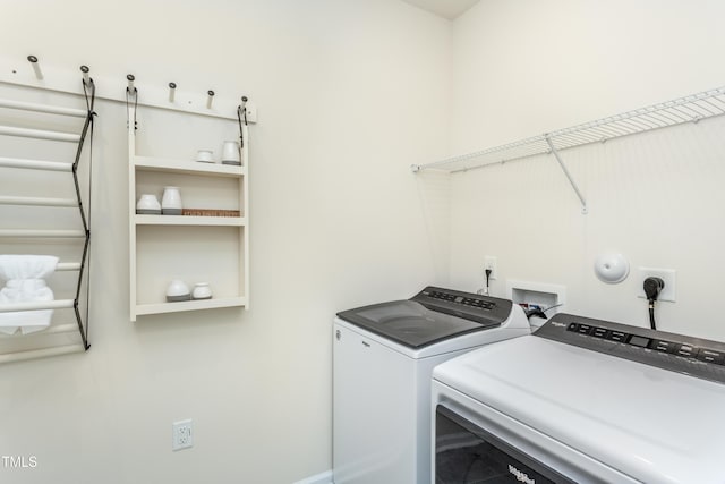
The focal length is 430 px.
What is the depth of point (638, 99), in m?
1.45
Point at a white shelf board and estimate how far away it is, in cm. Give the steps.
Position in the image: (189, 305)
Edge pixels: (136, 310), (246, 300)
Apparent size = √((246 - 136)² + (310 - 300)²) = 110 px
Real size ≈ 36.9 cm
Depth = focal length × real size / apparent size = 430 × 36.9 / 110 = 144.2 cm
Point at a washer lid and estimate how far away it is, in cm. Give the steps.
Position in the image: (410, 323)
Edge pixels: (338, 315), (496, 325)
Apparent size = √((496 - 338)² + (325 - 315)²) = 158 px
Real size ≈ 60.7 cm
Depth = focal length × real size / apparent size = 430 × 60.7 / 158 = 165.2 cm
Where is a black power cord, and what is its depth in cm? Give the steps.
Position in the image: (653, 296)
Edge pixels: (651, 328), (654, 278)
Apparent size = √((654 - 651)² + (328 - 278)²) = 50 px
Real size ≈ 16.1 cm
Depth = focal length × real size / apparent size = 430 × 16.1 / 50 = 138.5 cm
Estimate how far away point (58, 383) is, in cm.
139.0
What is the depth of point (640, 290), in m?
1.45
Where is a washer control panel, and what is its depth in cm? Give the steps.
Position in the image: (465, 304)
Edge pixels: (414, 296), (510, 313)
Apparent size = √((510 - 414)² + (313 - 296)²) = 97 px
Real size ≈ 40.4 cm
Depth = focal length × real size / apparent size = 430 × 40.4 / 97 = 179.1 cm
